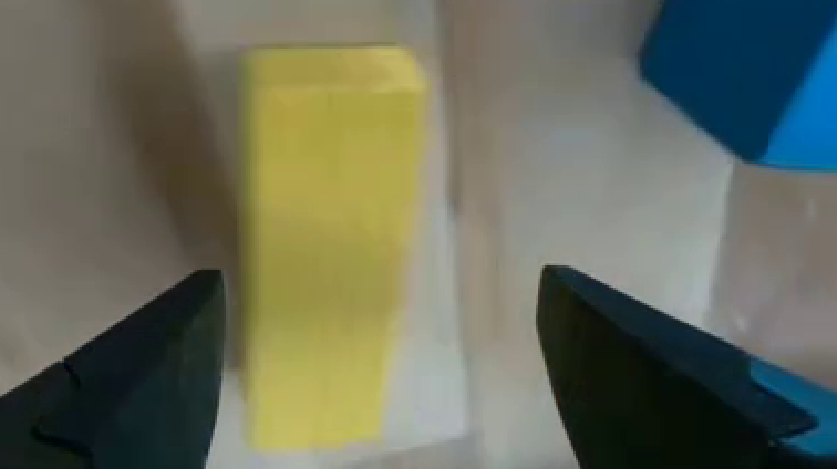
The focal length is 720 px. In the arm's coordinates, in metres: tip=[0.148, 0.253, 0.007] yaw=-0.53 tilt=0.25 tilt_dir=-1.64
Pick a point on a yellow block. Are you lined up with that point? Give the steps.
Yellow block: pixel (335, 98)
Where the gripper would land: (383, 282)
Gap right in the image ≈ -0.008 m
Gap up in the image ≈ 0.032 m
Image right, in the arm's axes = (cos(yaw), sin(yaw)) = (cos(-0.53), sin(-0.53)) = (0.863, -0.506)
Image up, in the arm's axes = (-sin(yaw), cos(yaw)) = (0.506, 0.863)
Move = gap right · image right + gap up · image up = -0.008 · (0.863, -0.506) + 0.032 · (0.506, 0.863) = (0.009, 0.032) m
Target = tip + move = (0.148, 0.253) + (0.009, 0.032) = (0.157, 0.285) m
Length of the move = √(0.009² + 0.032²) = 0.033 m
Lined up (within 0.02 m)? 0.033 ≥ 0.02, so no
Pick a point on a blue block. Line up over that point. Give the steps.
Blue block: pixel (831, 47)
Where the gripper would land: (383, 282)
Gap right in the image ≈ 0.048 m
Gap up in the image ≈ 0.042 m
Image right, in the arm's axes = (cos(yaw), sin(yaw)) = (cos(-0.53), sin(-0.53)) = (0.863, -0.506)
Image up, in the arm's axes = (-sin(yaw), cos(yaw)) = (0.506, 0.863)
Move = gap right · image right + gap up · image up = 0.048 · (0.863, -0.506) + 0.042 · (0.506, 0.863) = (0.063, 0.012) m
Target = tip + move = (0.148, 0.253) + (0.063, 0.012) = (0.211, 0.265) m
Length of the move = √(0.063² + 0.012²) = 0.064 m
Lined up already (within 0.02 m)? 0.064 ≥ 0.02, so no
